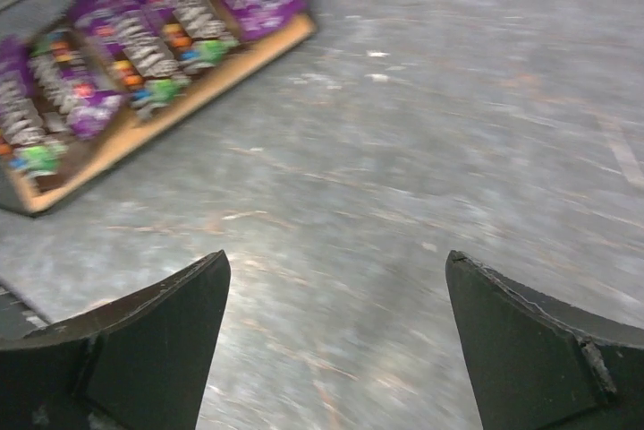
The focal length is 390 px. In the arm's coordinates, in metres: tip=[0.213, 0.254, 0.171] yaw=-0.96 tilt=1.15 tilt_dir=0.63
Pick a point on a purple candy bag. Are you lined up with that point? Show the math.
Purple candy bag: pixel (82, 96)
Going straight down, the gripper lands at: (346, 290)
Offset right in the image: about -0.210 m
Offset up in the image: about 0.148 m
Image right, in the arm's axes = (cos(yaw), sin(yaw)) = (cos(-0.96), sin(-0.96)) = (0.574, -0.819)
Image up, in the arm's axes = (-sin(yaw), cos(yaw)) = (0.819, 0.574)
Move = offset right * image right + offset up * image up = -0.210 * (0.574, -0.819) + 0.148 * (0.819, 0.574) = (0.001, 0.257) m
Goal = tip + move = (0.213, 0.254) + (0.001, 0.257) = (0.214, 0.511) m
Length of the move = sqrt(0.001^2 + 0.257^2) = 0.257 m
Lined up (within 0.02 m)? 0.257 >= 0.02, so no
